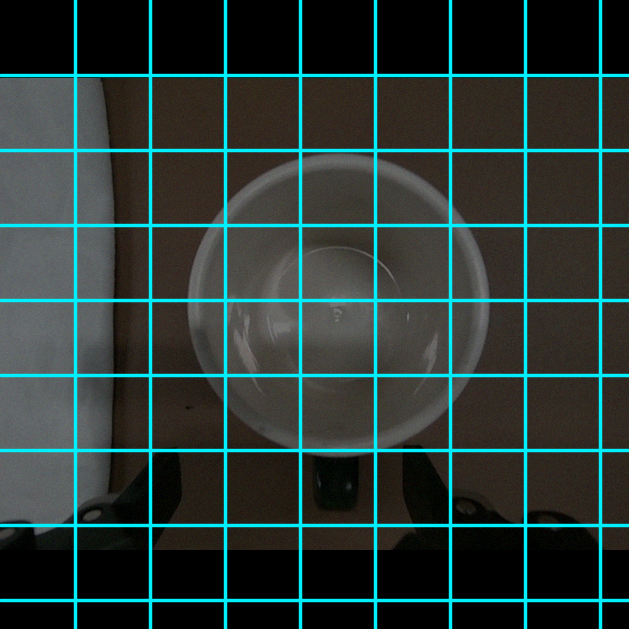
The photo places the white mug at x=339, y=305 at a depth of 20 centimeters.
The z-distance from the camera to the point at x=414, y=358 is 17 centimeters.
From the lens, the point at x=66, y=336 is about 21 centimeters away.
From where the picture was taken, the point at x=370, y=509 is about 20 centimeters away.
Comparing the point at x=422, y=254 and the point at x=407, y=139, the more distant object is the point at x=407, y=139.
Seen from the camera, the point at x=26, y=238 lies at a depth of 22 centimeters.
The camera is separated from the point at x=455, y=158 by 21 centimeters.
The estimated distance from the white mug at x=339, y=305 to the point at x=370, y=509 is 11 centimeters.
